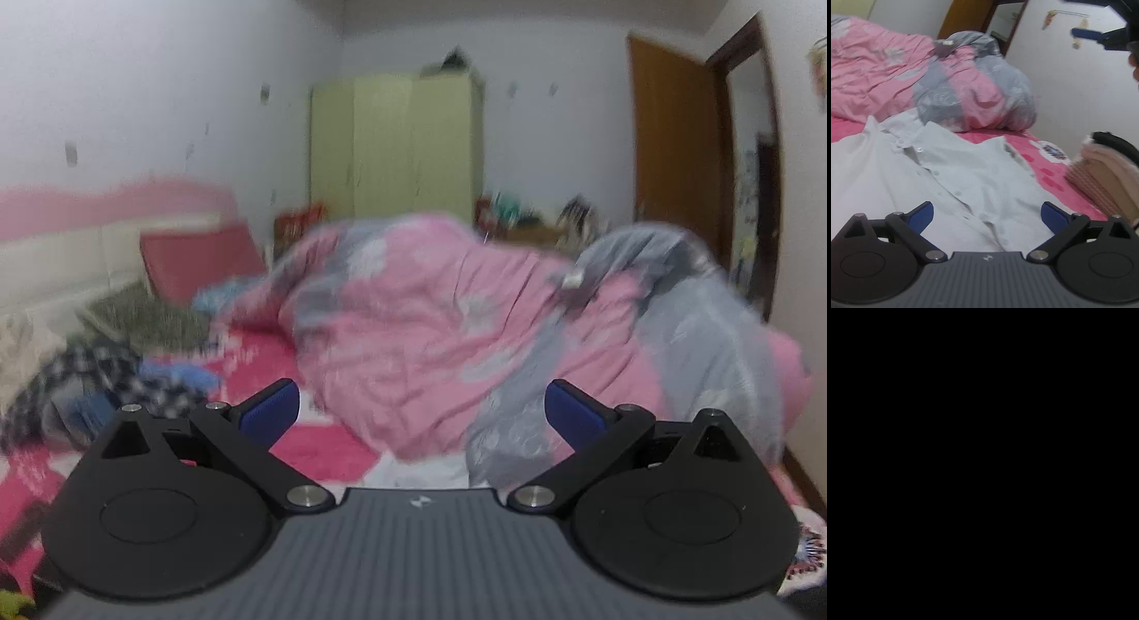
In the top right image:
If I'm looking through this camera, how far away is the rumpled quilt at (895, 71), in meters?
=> About 0.545 m
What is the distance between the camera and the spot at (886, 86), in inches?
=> About 17.9 in
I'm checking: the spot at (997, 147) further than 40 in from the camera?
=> No
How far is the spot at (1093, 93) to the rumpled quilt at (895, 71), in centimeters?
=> About 141.3 cm
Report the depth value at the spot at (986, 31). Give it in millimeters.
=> About 2180 mm
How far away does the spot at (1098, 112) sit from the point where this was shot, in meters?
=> About 1.194 m
